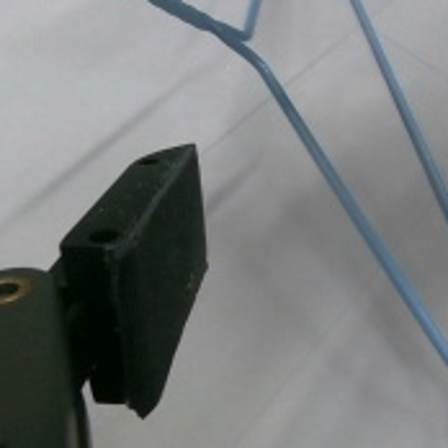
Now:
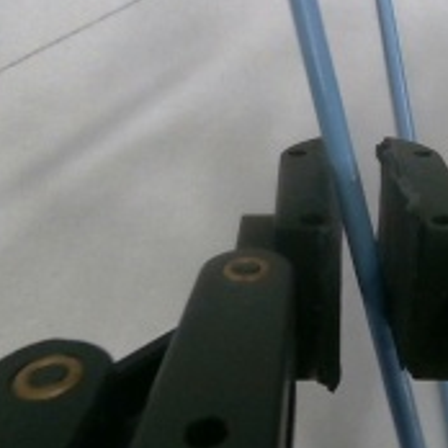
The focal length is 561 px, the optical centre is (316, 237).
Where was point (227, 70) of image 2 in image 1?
[297, 153]
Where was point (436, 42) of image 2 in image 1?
[428, 109]
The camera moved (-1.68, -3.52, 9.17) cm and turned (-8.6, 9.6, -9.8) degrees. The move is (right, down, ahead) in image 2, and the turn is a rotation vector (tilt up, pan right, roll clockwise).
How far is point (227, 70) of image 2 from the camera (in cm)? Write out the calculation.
Match in image 1: (297, 153)
Lens distortion: small
Without the rotation = (297, 153) rotated by (8.6, -9.6, 9.8) degrees = (222, 52)
Parallax in y = 52 - 70 = -18 px
Pixels from centre = 52 - 237 = -185 px
Depth = (focal length * move down - pixels from centre * move ahead) / parallax = (561 * (-3.52) - (-185) * 9.17) / (-18) = (-1974.72 - (-1696.45)) / (-18) = -278.27 / (-18) = 15.5 cm
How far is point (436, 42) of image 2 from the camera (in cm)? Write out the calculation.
Match in image 1: (428, 109)
Lens distortion: small
Without the rotation = (428, 109) rotated by (8.6, -9.6, 9.8) degrees = (363, 35)
Parallax in x = 363 - 436 = -73 px
Pixels from centre = 363 - 316 = 47 px
Depth = (focal length * move right - pixels from centre * move ahead) / parallax = (561 * (-1.68) - 47 * 9.17) / (-73) = (-942.48 - 430.99) / (-73) = -1373.47 / (-73) = 18.8 cm
